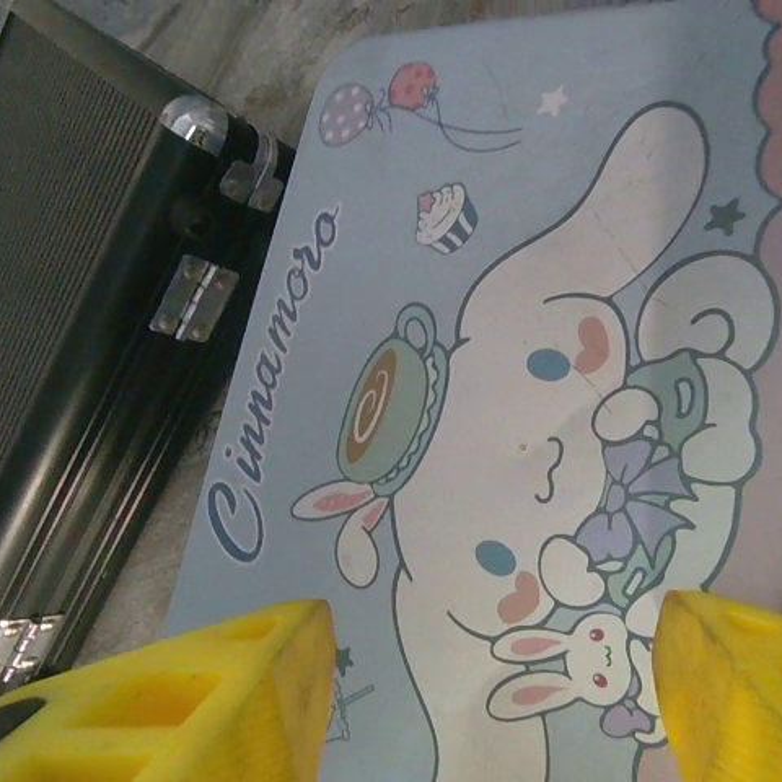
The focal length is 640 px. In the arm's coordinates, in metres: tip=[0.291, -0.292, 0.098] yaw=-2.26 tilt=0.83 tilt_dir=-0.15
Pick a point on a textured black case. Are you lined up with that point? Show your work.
Textured black case: at (75, 294)
Going straight down, the gripper lands at: (657, 588)
Gap right in the picture: about -0.178 m
Gap up in the picture: about 0.095 m
Picture right, in the arm's axes = (cos(yaw), sin(yaw)) = (cos(-2.26), sin(-2.26)) = (-0.636, -0.772)
Picture up, in the arm's axes = (-sin(yaw), cos(yaw)) = (0.772, -0.636)
Move = gap right * picture right + gap up * picture up = -0.178 * (-0.636, -0.772) + 0.095 * (0.772, -0.636) = (0.187, 0.077) m
Target = tip + move = (0.291, -0.292) + (0.187, 0.077) = (0.478, -0.215) m
Length of the move = sqrt(0.187^2 + 0.077^2) = 0.202 m
Lined up (within 0.02 m)? 0.202 >= 0.02, so no
